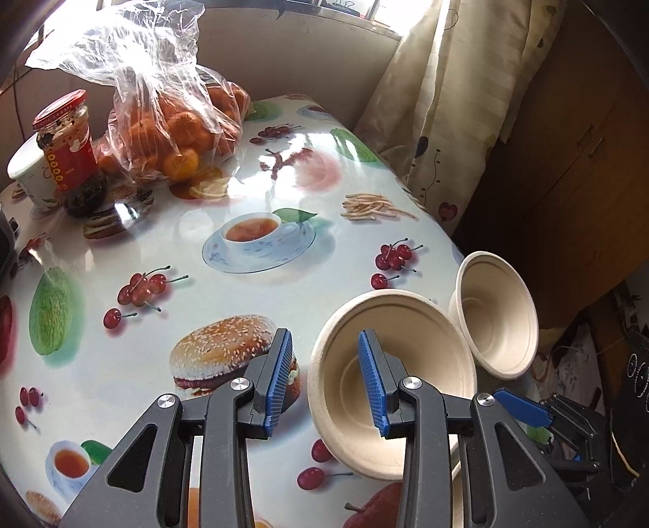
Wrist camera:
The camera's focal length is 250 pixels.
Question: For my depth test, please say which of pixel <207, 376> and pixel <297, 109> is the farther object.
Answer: pixel <297, 109>

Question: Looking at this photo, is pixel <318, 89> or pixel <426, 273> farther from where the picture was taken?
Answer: pixel <318, 89>

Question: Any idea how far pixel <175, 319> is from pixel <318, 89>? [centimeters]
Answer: 54.5 cm

